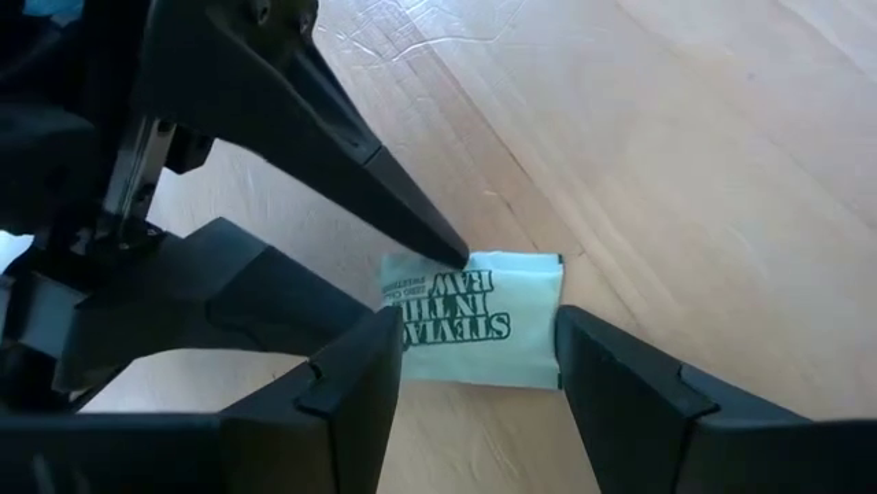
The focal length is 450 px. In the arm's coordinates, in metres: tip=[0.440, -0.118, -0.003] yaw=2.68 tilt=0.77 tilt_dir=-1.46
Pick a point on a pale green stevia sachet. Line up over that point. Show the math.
Pale green stevia sachet: pixel (472, 319)
Going straight down, the gripper lands at: (483, 328)
Gap right in the picture ≈ -0.001 m
Gap up in the picture ≈ 0.002 m
Picture right, in the arm's axes = (cos(yaw), sin(yaw)) = (cos(2.68), sin(2.68)) = (-0.895, 0.445)
Picture up, in the arm's axes = (-sin(yaw), cos(yaw)) = (-0.445, -0.895)
Move = gap right * picture right + gap up * picture up = -0.001 * (-0.895, 0.445) + 0.002 * (-0.445, -0.895) = (0.000, -0.002) m
New position = tip + move = (0.440, -0.118) + (0.000, -0.002) = (0.440, -0.120) m
Length of the move = sqrt(0.000^2 + (-0.002)^2) = 0.002 m
Lined up already (within 0.02 m)? 0.002 < 0.02, so yes
